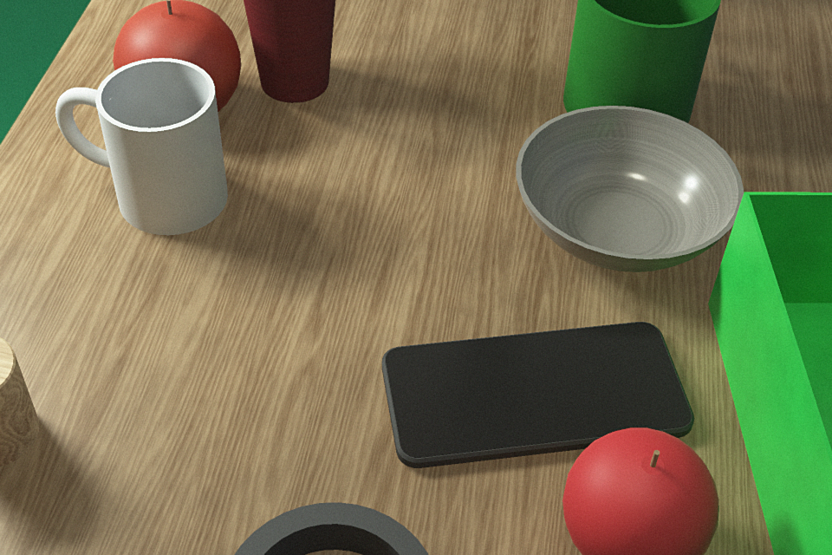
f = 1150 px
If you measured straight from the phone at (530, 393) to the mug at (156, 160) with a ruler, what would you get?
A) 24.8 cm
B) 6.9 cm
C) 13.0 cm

A

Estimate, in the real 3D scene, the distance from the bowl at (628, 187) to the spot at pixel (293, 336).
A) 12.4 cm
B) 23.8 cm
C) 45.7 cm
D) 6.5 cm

B

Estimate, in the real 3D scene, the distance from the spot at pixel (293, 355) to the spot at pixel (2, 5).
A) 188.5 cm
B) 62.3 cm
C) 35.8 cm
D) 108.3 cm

A

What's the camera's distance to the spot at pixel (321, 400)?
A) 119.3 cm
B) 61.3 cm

B

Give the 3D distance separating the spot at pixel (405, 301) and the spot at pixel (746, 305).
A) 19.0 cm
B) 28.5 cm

A

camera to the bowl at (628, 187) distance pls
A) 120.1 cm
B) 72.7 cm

B

